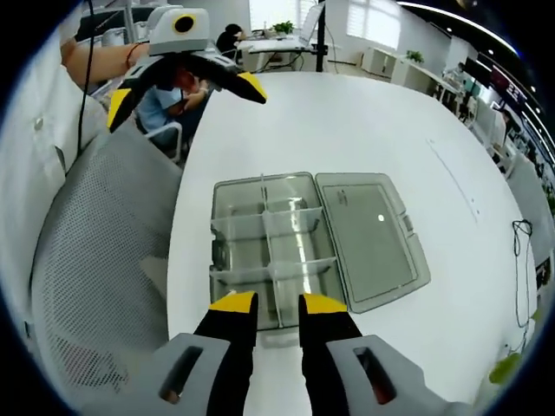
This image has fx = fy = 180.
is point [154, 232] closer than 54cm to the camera Yes
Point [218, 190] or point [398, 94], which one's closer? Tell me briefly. Point [218, 190] is nearer the lens.
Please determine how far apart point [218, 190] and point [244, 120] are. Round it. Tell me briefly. roughly 24cm
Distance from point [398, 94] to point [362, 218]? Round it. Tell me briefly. Roughly 70cm.
